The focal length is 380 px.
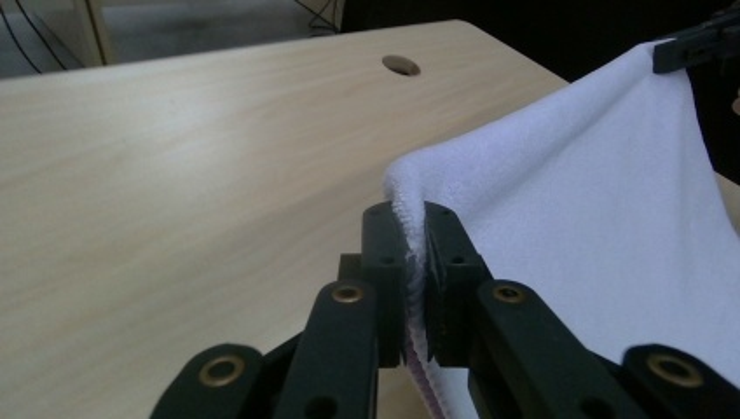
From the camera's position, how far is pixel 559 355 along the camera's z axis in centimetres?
5.7

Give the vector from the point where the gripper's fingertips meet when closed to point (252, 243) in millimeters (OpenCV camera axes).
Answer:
(-84, 14, 127)

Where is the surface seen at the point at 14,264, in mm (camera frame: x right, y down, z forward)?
(-184, 28, 195)

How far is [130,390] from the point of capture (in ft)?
0.56

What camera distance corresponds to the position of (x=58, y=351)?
0.573 ft

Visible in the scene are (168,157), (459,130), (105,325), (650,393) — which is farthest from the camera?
(459,130)

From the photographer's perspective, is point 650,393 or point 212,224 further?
point 212,224

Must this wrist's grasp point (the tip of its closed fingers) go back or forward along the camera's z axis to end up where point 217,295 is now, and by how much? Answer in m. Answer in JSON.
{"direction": "forward", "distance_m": 0.098}

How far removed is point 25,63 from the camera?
3.904 ft

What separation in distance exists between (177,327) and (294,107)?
0.22m

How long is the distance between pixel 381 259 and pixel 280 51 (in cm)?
38.3

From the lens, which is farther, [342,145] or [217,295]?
[342,145]

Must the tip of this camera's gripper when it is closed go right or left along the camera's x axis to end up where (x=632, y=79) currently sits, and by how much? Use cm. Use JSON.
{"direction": "right", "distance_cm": 19.0}

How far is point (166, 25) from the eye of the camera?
5.352 feet

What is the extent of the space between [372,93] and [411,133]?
6.8 cm

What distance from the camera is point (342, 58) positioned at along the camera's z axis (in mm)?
433

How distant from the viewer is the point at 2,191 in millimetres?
220

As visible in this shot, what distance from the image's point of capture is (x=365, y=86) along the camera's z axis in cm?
40.3

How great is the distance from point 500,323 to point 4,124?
333mm

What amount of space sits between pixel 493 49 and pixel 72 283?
1.923ft

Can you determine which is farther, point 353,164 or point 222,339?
point 353,164

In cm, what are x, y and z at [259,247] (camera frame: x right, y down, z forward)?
(-7.0, 2.3, 23.9)

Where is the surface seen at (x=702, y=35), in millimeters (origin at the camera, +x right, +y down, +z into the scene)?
(253, -132, 287)

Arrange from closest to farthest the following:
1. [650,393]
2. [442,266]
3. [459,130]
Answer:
[650,393] < [442,266] < [459,130]

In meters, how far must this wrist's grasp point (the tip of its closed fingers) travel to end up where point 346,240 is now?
0.15

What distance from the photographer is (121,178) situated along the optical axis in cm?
24.7

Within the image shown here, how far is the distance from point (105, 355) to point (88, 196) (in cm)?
10.6
